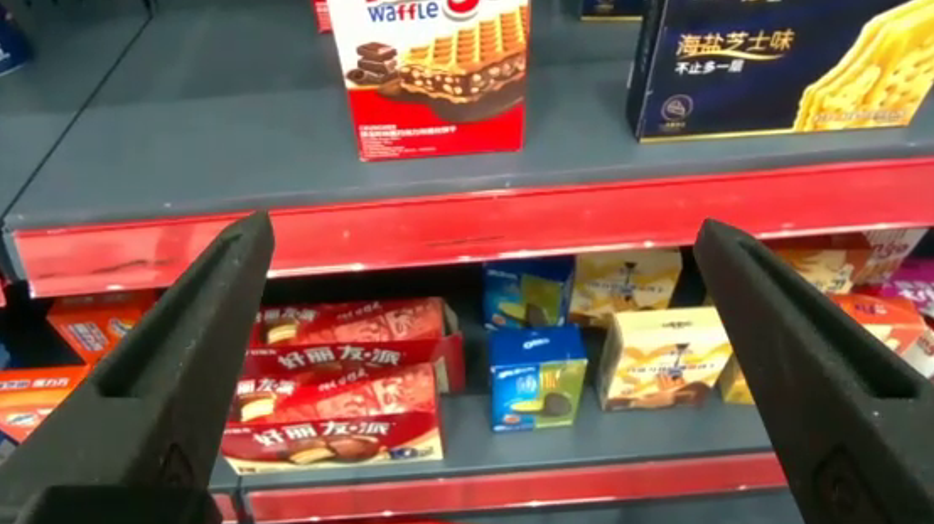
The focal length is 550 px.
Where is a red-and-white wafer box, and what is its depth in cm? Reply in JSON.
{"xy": [427, 41], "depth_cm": 25.4}
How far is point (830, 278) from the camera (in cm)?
56.5
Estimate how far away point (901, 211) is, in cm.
30.7
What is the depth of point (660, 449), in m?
0.566
